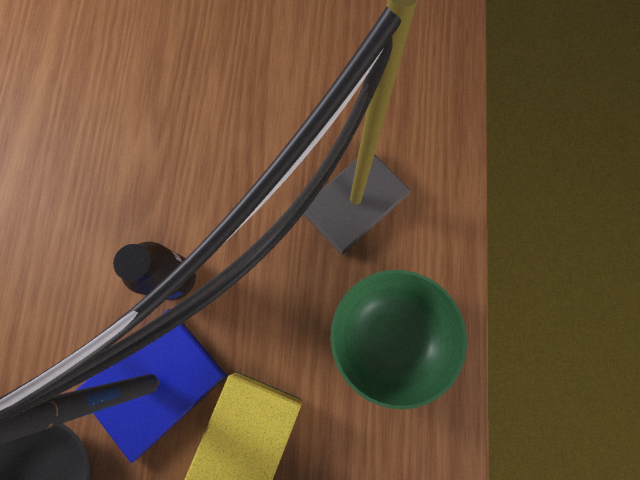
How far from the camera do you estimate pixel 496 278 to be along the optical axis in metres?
1.263

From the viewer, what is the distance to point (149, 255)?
358mm

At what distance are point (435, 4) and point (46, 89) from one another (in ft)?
1.499

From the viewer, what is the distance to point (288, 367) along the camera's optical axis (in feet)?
1.427

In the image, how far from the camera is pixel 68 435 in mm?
412

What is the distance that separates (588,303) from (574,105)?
1.998 feet

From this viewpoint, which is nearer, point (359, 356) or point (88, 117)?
point (359, 356)

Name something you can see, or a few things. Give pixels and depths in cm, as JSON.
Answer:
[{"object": "bowl", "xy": [398, 339], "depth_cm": 43.6}]

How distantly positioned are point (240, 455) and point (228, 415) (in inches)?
1.38

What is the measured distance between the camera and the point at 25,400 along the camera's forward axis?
21.3 centimetres

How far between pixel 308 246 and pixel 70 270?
24.7 cm

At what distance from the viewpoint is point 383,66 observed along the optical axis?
8.52 inches

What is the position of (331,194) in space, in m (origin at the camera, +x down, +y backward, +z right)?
(-0.047, -0.456, 0.012)

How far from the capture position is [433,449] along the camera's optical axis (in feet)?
1.372

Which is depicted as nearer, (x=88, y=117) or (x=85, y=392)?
(x=85, y=392)

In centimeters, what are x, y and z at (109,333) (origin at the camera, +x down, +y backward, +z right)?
(5.0, -23.5, -11.2)

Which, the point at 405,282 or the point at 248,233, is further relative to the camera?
the point at 248,233

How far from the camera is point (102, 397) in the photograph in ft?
1.025
